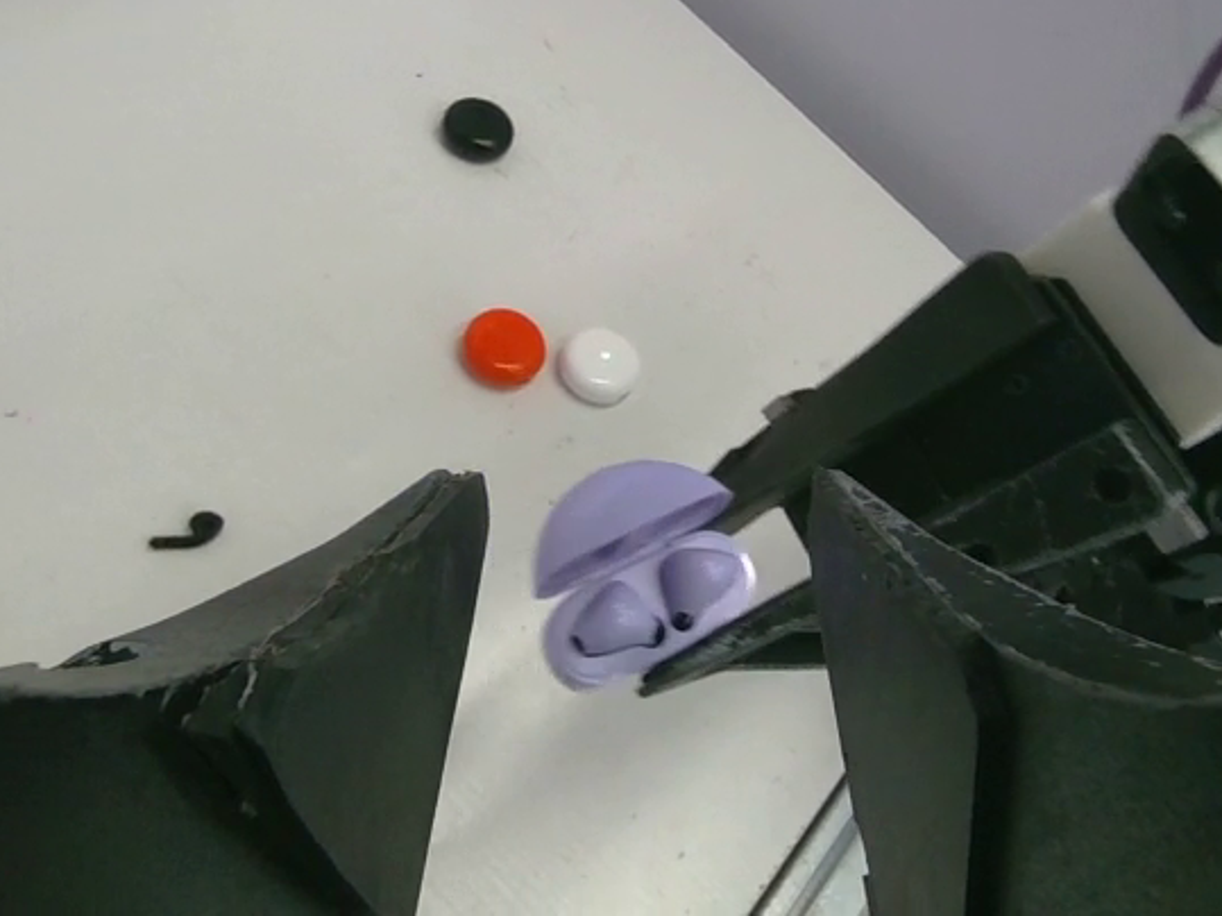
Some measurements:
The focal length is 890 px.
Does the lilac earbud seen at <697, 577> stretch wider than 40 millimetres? no
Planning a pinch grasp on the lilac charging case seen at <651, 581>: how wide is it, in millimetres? 45 millimetres
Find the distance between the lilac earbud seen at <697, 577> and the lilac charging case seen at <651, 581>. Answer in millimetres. 10 millimetres
